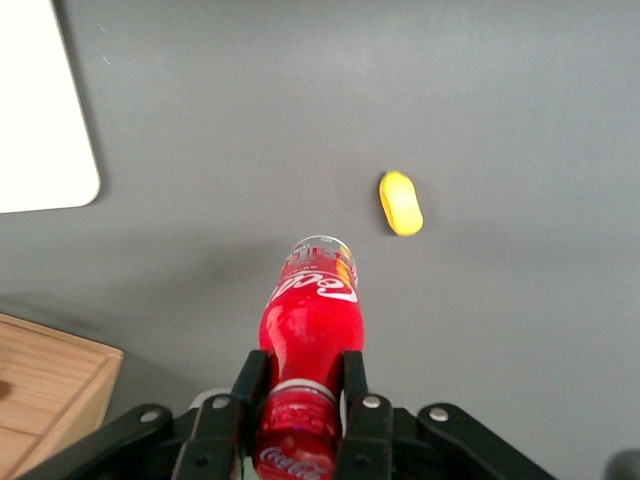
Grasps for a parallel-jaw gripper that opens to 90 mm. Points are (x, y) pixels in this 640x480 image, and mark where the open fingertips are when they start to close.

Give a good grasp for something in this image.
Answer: [[375, 209], [418, 196]]

